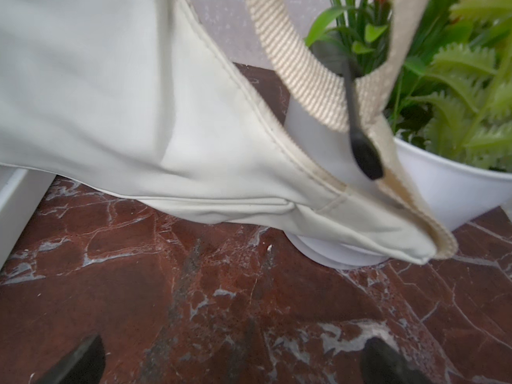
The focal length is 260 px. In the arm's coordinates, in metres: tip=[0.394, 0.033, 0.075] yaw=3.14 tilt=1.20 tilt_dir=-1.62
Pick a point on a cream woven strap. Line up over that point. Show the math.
Cream woven strap: at (312, 83)
Where the gripper would land: (215, 383)
Error right in the image ≈ 0.013 m
Error up in the image ≈ 0.047 m
Image right, in the arm's axes = (cos(yaw), sin(yaw)) = (cos(3.14), sin(3.14)) = (-1.000, 0.002)
Image up, in the arm's axes = (-sin(yaw), cos(yaw)) = (-0.002, -1.000)
Move = error right * image right + error up * image up = 0.013 * (-1.000, 0.002) + 0.047 * (-0.002, -1.000) = (-0.013, -0.047) m
New position = tip + move = (0.394, 0.033) + (-0.013, -0.047) = (0.381, -0.014) m
Length of the move = sqrt((-0.013)^2 + (-0.047)^2) = 0.049 m
Lined up before moving (within 0.02 m)? 0.049 >= 0.02, so no
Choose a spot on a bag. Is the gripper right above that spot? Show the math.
Bag: at (56, 68)
Where the gripper would land: (215, 383)
Error right in the image ≈ -0.081 m
Error up in the image ≈ 0.084 m
Image right, in the arm's axes = (cos(yaw), sin(yaw)) = (cos(3.14), sin(3.14)) = (-1.000, 0.002)
Image up, in the arm's axes = (-sin(yaw), cos(yaw)) = (-0.002, -1.000)
Move = error right * image right + error up * image up = -0.081 * (-1.000, 0.002) + 0.084 * (-0.002, -1.000) = (0.081, -0.084) m
New position = tip + move = (0.394, 0.033) + (0.081, -0.084) = (0.475, -0.051) m
Length of the move = sqrt(0.081^2 + (-0.084)^2) = 0.117 m
Lined up (within 0.02 m)? 0.117 >= 0.02, so no
